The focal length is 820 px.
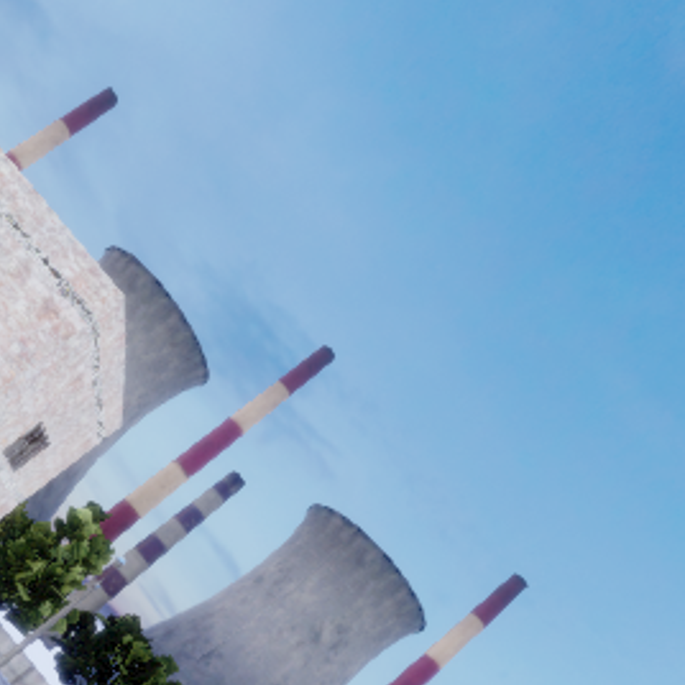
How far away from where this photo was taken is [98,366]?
21035 millimetres

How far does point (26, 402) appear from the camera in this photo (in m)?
19.0

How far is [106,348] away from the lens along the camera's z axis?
66.9 feet

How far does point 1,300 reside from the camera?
58.6ft

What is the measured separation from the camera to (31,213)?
18.8 meters

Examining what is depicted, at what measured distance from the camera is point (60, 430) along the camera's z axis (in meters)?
22.9

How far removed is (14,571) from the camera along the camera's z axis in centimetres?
3877

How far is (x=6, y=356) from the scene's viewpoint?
17.4 metres

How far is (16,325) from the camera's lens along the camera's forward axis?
17720 mm
